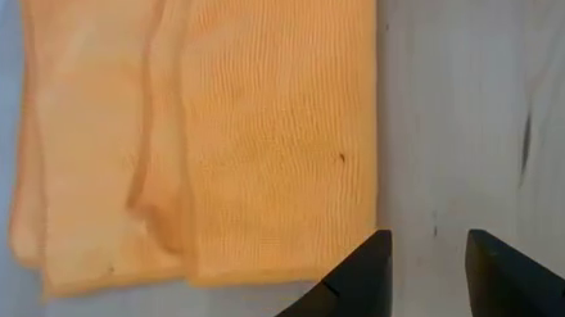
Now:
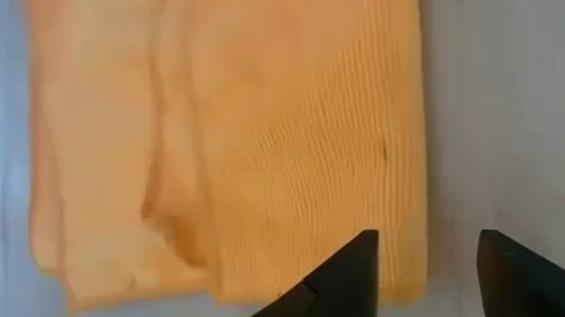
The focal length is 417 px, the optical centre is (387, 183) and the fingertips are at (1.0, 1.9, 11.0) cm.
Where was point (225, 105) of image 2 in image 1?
[208, 111]
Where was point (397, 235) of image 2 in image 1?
[350, 228]
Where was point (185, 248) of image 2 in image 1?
[164, 237]
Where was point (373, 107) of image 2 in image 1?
[333, 120]
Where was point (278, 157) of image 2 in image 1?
[253, 160]
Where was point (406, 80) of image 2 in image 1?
[361, 100]
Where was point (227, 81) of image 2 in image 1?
[212, 95]
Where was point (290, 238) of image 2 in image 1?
[261, 230]
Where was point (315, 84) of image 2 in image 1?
[286, 97]
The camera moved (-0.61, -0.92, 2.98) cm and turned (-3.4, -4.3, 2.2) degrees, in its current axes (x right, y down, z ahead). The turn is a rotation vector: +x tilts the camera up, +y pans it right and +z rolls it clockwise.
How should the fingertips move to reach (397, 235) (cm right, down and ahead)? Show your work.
In image 1: (350, 228)
Lens distortion: small
Without the rotation = (350, 228) rotated by (3.4, 4.3, -2.2) degrees = (383, 204)
Shift in y = 204 - 235 = -31 px
Pixels from centre = 204 - 183 = 21 px
Depth = (focal length * move down - pixels from centre * move ahead) / shift = (417 * (-0.92) - 21 * 2.98) / (-31) = (-383.64 - 62.58) / (-31) = -446.22 / (-31) = 14.4 cm
Right of the camera = (x - centre x) * depth / focal length = (397 - 387) * 14.4 / 417 = 0.3 cm
Down from the camera = (y - centre y) * depth / focal length = (235 - 183) * 14.4 / 417 = 1.8 cm
Offset = (right, down, depth) - fingertips = (0.3, 1.8, 14.4) - (1.0, 1.9, 11.0) = (-0.7, -0.1, 3.4) cm
Is that point where the fingertips would close? no
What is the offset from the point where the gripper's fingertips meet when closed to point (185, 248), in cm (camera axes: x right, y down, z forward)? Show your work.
In image 1: (164, 237)
Lens distortion: small
Without the rotation = (164, 237) rotated by (3.4, 4.3, -2.2) degrees = (206, 218)
Shift in y = 218 - 248 = -30 px
Pixels from centre = 218 - 183 = 35 px
Depth = (focal length * move down - pixels from centre * move ahead) / shift = (417 * (-0.92) - 35 * 2.98) / (-30) = (-383.64 - 104.3) / (-30) = -487.94 / (-30) = 16.3 cm
Right of the camera = (x - centre x) * depth / focal length = (185 - 387) * 16.3 / 417 = -7.9 cm
Down from the camera = (y - centre y) * depth / focal length = (248 - 183) * 16.3 / 417 = 2.5 cm
Offset = (right, down, depth) - fingertips = (-7.9, 2.5, 16.3) - (1.0, 1.9, 11.0) = (-8.9, 0.6, 5.3) cm
Is that point where the fingertips would close? no
